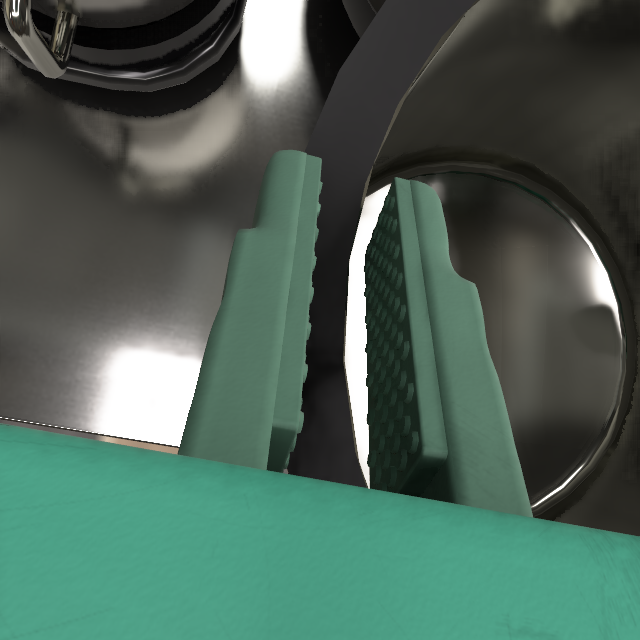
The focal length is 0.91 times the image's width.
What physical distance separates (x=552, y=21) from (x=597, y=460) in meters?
0.263

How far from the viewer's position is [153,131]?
0.474m

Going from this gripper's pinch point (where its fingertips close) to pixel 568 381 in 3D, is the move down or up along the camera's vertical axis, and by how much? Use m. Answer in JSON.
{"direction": "down", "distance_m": 0.074}

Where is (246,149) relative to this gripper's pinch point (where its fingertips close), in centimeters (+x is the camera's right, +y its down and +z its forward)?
(-6.7, -10.6, 34.3)

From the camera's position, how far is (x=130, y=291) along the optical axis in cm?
46.6

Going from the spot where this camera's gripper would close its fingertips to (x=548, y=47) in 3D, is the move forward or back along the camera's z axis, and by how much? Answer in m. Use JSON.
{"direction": "forward", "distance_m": 0.077}

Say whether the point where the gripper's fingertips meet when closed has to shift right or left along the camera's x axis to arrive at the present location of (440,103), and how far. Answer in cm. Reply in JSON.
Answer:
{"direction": "right", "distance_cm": 4.4}

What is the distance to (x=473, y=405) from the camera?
0.259 feet

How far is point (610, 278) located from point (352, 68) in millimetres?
298

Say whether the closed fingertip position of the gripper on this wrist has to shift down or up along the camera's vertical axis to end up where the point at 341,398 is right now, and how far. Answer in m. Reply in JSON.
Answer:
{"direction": "down", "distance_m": 0.052}

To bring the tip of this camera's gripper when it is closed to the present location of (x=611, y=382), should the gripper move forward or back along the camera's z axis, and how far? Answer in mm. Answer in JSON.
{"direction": "forward", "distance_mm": 225}

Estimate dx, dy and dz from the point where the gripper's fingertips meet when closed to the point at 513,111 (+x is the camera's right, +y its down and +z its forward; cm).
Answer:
(8.7, -6.5, 14.1)

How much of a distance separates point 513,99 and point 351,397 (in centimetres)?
17.9

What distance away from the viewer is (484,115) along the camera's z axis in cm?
28.3

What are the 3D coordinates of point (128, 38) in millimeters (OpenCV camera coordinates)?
(-135, -198, 411)

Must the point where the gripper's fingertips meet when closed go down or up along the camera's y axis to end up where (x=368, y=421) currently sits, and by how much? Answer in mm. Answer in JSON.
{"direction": "down", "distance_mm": 53}

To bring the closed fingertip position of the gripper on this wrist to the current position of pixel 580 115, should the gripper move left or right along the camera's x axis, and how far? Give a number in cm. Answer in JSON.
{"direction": "right", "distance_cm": 11.8}

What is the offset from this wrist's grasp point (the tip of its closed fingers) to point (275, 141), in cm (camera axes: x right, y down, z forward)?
(-4.3, -11.4, 34.7)

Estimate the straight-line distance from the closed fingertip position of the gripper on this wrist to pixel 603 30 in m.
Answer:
0.137

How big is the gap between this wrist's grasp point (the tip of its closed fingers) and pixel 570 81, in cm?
16.2
